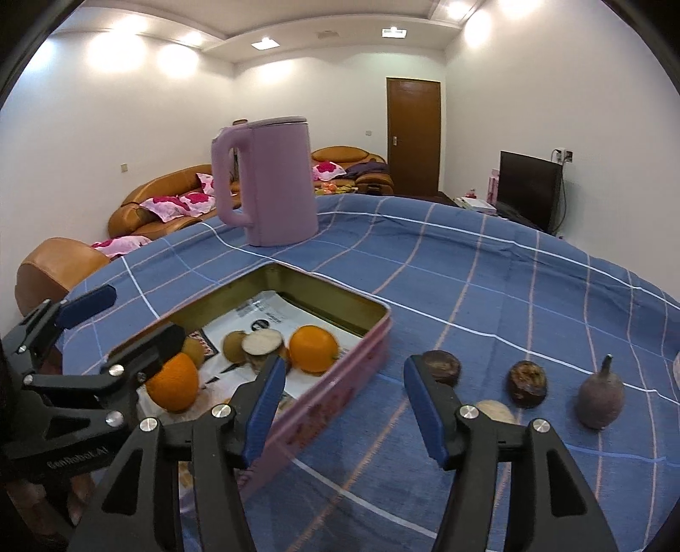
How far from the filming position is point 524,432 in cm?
5.9

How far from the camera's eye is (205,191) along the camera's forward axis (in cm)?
252.6

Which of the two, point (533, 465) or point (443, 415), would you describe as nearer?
point (533, 465)

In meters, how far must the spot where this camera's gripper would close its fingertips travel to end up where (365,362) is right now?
0.046

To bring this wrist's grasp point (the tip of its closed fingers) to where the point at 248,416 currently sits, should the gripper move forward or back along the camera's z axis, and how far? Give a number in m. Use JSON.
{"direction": "back", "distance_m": 0.058}

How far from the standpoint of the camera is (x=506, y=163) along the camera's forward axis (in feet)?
4.978

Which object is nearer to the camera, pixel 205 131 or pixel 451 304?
pixel 451 304

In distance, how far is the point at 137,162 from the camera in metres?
1.914

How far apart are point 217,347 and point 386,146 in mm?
4361

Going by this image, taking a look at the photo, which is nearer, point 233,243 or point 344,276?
point 344,276

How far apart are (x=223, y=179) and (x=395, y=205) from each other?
0.918 feet

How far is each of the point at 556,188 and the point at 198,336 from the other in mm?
1677

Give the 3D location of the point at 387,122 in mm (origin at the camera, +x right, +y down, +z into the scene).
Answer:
(714, -2738, 3520)

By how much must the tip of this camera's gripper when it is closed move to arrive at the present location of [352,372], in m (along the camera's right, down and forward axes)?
(0.005, 0.014, 0.030)

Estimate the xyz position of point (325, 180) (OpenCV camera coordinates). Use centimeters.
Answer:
(-22.4, -144.6, 316.1)

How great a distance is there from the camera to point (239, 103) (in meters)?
3.420

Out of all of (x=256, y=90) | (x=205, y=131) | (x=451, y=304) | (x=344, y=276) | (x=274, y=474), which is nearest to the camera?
(x=274, y=474)

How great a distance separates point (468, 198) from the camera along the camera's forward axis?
201.2cm

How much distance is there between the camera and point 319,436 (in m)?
0.153

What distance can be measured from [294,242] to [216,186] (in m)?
0.163

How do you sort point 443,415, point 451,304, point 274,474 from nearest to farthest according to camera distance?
point 443,415 → point 274,474 → point 451,304

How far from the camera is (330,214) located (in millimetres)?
490

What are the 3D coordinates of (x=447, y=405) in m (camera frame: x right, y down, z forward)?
(0.034, 0.037, 0.075)

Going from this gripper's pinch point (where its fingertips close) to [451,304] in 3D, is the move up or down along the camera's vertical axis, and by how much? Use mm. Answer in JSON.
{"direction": "up", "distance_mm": 23}

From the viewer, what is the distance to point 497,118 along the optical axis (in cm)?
175.6

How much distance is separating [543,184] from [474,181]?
5.445 ft

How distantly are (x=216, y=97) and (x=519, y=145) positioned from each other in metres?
4.211
